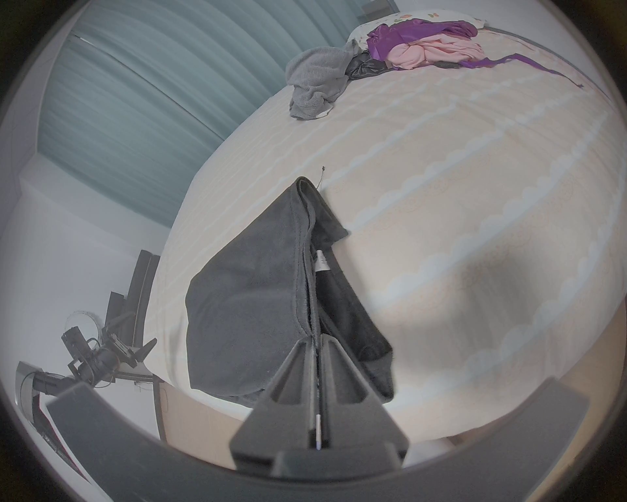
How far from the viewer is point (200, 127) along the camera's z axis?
3.638 feet

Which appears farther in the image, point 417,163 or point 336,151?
point 336,151

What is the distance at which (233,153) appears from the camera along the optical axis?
61.0 centimetres

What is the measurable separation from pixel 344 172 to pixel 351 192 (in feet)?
0.123

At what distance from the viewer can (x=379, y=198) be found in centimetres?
15.7

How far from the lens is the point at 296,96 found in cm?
28.5

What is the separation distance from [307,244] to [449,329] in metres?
0.121

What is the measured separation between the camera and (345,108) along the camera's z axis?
0.861 feet

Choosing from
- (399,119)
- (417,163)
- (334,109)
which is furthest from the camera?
(334,109)

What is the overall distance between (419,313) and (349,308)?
0.052 m

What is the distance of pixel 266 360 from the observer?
0.436 ft

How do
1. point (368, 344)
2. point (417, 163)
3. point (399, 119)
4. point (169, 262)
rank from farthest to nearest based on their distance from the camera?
1. point (169, 262)
2. point (399, 119)
3. point (417, 163)
4. point (368, 344)

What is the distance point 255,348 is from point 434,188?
0.223 metres

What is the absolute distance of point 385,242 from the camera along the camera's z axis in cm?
13.9

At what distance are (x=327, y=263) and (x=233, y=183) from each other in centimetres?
40.9

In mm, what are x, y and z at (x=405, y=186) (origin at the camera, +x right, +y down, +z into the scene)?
(89, -62, 145)

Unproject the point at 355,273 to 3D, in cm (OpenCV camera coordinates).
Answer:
(3.7, 1.9, 14.4)

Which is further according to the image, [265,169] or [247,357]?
[265,169]

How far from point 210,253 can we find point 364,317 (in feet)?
1.099

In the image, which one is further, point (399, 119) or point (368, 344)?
point (399, 119)

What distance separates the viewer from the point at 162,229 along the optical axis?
75.81 inches

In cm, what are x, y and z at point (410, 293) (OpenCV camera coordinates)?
(7.2, 3.1, 11.3)

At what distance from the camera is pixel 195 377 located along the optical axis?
18.7cm
